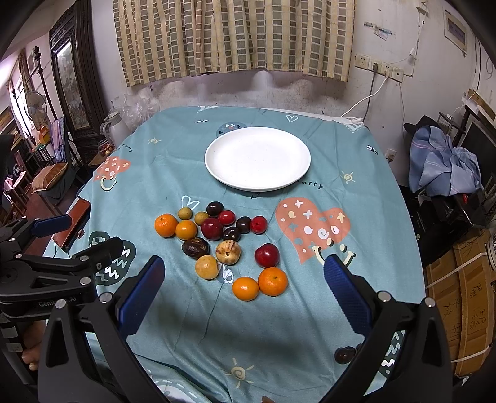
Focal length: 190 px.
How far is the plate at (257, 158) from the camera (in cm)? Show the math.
Physical span ≈ 25.5 cm
Edges: (204, 159), (311, 159)
Apparent span = 311 - 204 = 107 px
Depth = focal length * physical span / apparent span = 190 * 25.5 / 107 = 45.3 cm
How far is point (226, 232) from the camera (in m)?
0.322
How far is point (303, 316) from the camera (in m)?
0.237
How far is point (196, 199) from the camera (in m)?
0.401
